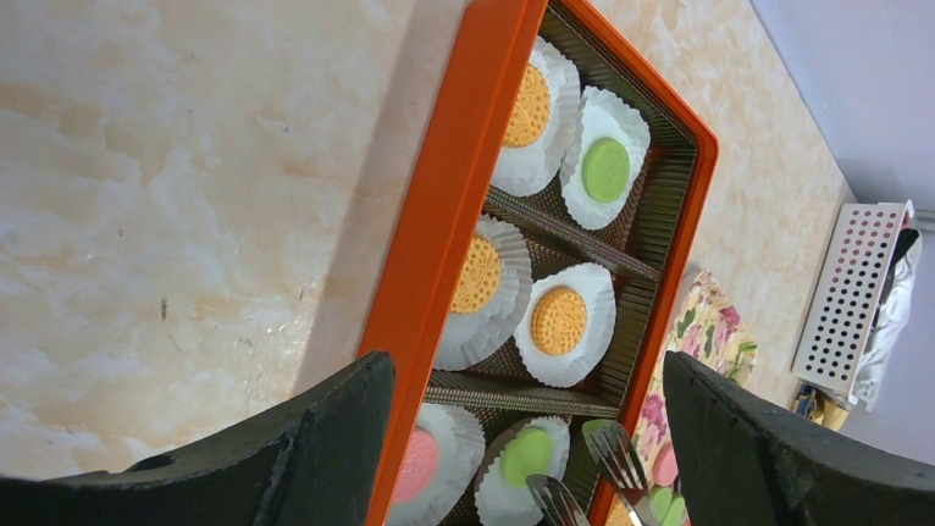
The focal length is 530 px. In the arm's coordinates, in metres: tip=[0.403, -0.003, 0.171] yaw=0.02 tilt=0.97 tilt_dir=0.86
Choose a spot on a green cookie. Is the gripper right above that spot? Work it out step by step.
Green cookie: pixel (529, 455)
Spot straight below the gripper: (310, 286)
Error right in the picture ~ 0.142 m
Error up in the picture ~ -0.143 m
Picture right, in the arm's axes = (cos(yaw), sin(yaw)) = (cos(0.02), sin(0.02)) = (1.000, 0.020)
Picture up, in the arm's axes = (-sin(yaw), cos(yaw)) = (-0.020, 1.000)
Move = error right * picture right + error up * picture up = 0.142 * (1.000, 0.020) + (-0.143) * (-0.020, 1.000) = (0.145, -0.140) m
Target = tip + move = (0.403, -0.003) + (0.145, -0.140) = (0.548, -0.143) m
Distance to move = sqrt(0.145**2 + (-0.140)**2) = 0.202 m
Lined up (within 0.02 m)? 0.202 >= 0.02, so no
